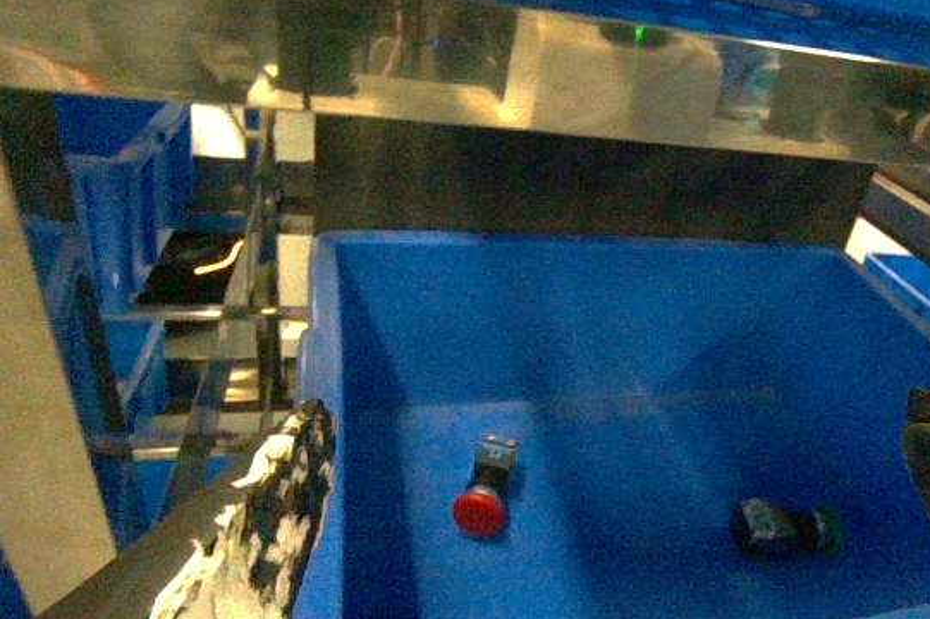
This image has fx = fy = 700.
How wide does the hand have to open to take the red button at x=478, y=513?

around 1.5 in

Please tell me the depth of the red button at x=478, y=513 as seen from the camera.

around 19.4 in

